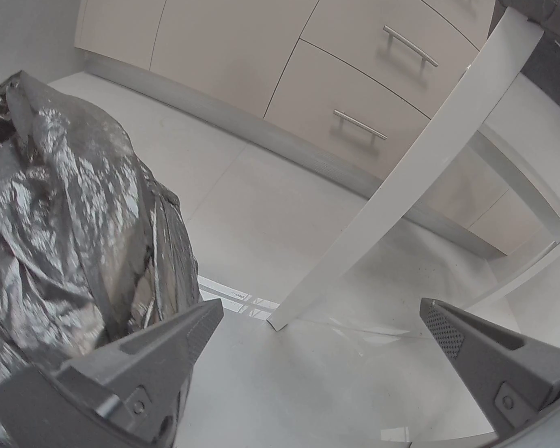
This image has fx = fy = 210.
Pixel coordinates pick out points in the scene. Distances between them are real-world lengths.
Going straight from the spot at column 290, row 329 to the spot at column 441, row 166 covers 12 in.
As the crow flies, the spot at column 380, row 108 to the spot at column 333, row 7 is 10 in.
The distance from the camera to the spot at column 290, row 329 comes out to 13 in.
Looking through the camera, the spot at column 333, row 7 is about 12 in away.
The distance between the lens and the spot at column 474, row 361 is 2 in.
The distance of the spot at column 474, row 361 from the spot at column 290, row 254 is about 15 in.
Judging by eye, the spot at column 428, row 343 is 15 in from the camera.
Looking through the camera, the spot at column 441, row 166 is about 4 in away.
